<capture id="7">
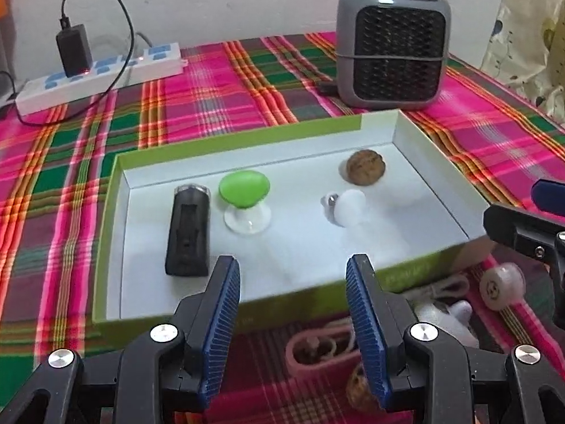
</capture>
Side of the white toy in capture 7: right.
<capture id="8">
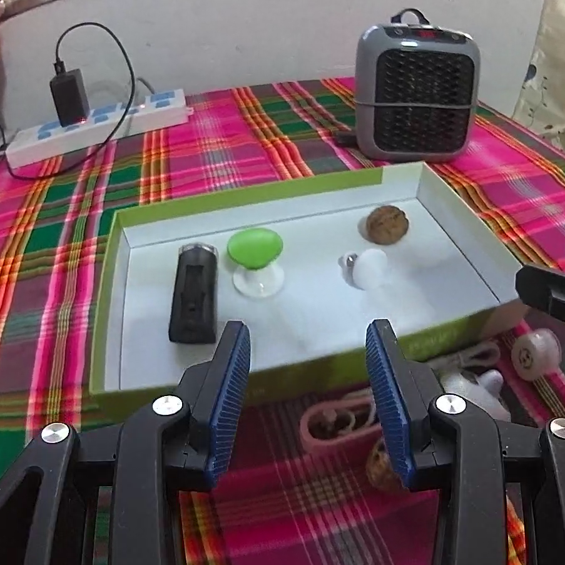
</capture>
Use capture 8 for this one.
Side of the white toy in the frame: right.
